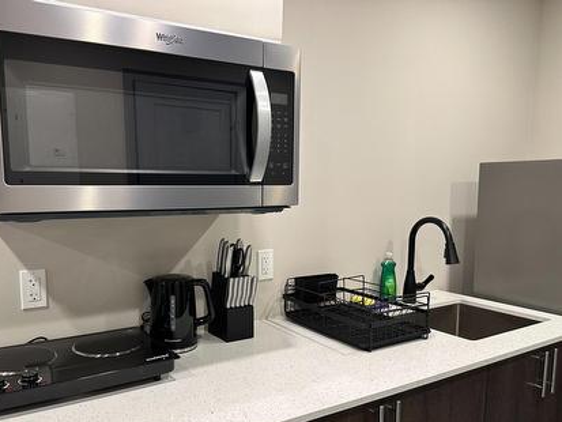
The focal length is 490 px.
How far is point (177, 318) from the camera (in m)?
1.469
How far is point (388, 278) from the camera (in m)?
2.090
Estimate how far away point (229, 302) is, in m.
1.592
